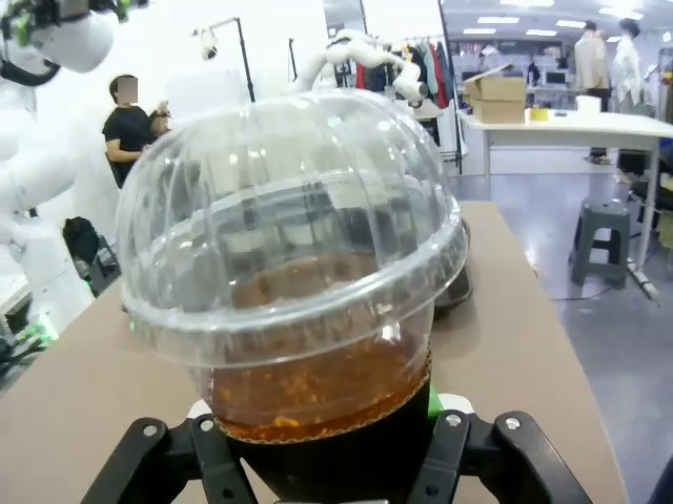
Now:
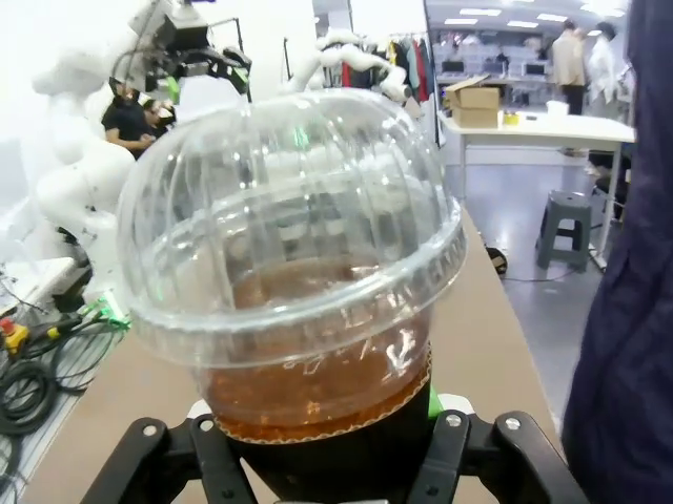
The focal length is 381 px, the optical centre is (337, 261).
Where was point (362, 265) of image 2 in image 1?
moved
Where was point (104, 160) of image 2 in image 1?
[36, 155]
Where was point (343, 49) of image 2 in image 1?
[350, 45]
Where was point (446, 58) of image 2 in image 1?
[465, 68]
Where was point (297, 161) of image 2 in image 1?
moved
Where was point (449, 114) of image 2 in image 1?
[470, 112]
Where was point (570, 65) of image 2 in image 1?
[593, 67]
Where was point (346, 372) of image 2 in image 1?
moved
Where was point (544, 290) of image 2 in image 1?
[579, 310]
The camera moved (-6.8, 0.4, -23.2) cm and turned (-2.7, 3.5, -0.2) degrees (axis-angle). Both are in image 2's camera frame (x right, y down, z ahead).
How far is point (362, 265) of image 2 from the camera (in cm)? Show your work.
Match in image 1: it moved, so can't triangulate
Depth: about 7.8 cm
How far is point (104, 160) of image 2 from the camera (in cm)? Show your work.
Match in image 1: (36, 155)
Lens distortion: too large to triangulate
Depth: about 70.1 cm
